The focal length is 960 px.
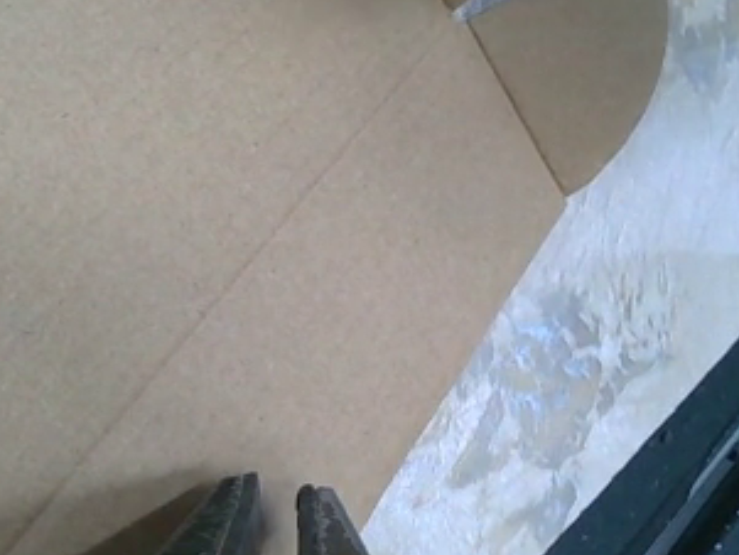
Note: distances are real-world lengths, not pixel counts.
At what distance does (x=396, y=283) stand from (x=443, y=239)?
1.6cm

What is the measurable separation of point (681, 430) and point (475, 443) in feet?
0.33

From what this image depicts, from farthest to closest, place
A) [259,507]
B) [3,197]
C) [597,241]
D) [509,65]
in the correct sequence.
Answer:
[597,241] → [509,65] → [259,507] → [3,197]

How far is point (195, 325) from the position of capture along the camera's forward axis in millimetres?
148

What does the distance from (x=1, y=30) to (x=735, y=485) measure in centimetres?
23.6

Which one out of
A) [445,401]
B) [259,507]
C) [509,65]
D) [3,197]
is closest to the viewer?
[3,197]

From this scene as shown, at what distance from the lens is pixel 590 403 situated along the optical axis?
22.5cm

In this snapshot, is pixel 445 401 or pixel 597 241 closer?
pixel 445 401

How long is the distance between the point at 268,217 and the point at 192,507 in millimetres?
49

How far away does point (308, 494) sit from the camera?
0.15 metres

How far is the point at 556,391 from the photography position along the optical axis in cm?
21.6

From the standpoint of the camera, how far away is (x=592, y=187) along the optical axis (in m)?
0.23

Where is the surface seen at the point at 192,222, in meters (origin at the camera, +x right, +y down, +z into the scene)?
(-0.028, -0.008, 0.150)

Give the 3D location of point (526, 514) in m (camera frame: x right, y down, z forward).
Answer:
(0.034, 0.051, 0.204)

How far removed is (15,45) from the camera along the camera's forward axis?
131mm

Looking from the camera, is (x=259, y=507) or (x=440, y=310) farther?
(x=440, y=310)

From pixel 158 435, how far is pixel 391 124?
76 millimetres

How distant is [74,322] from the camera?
0.438 feet

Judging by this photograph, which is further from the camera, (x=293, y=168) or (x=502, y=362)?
(x=502, y=362)

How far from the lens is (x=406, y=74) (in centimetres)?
18.8

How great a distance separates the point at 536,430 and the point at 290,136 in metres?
0.09

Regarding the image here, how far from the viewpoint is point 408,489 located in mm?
180

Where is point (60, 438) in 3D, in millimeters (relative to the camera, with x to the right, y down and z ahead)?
(-43, 22, 130)
